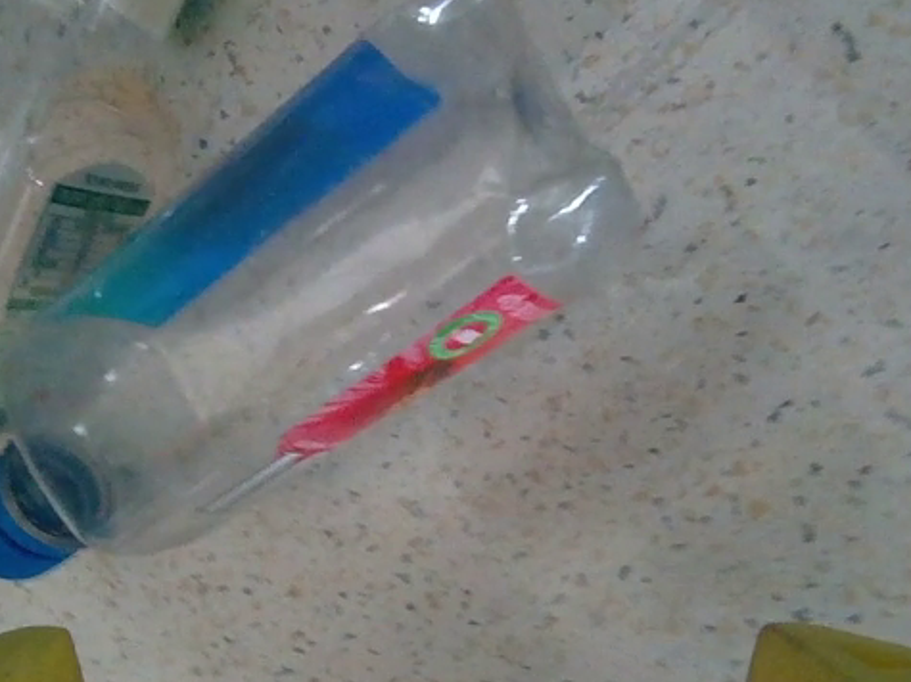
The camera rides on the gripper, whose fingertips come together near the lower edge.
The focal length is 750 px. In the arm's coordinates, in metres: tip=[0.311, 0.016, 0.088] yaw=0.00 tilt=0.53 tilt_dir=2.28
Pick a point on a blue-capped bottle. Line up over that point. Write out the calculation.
Blue-capped bottle: at (303, 303)
Spot straight below the gripper: (536, 521)
Offset right in the picture ~ -0.027 m
Offset up in the picture ~ 0.047 m
Picture right, in the arm's axes = (cos(yaw), sin(yaw)) = (cos(0.00), sin(0.00)) = (1.000, 0.000)
Picture up, in the arm's axes = (-sin(yaw), cos(yaw)) = (0.000, 1.000)
Move = offset right * picture right + offset up * picture up = -0.027 * (1.000, 0.000) + 0.047 * (0.000, 1.000) = (-0.027, 0.047) m
Target = tip + move = (0.311, 0.016) + (-0.027, 0.047) = (0.284, 0.063) m
Distance to move = sqrt((-0.027)**2 + 0.047**2) = 0.054 m
Lined up to begin with (within 0.02 m)? 0.054 >= 0.02, so no
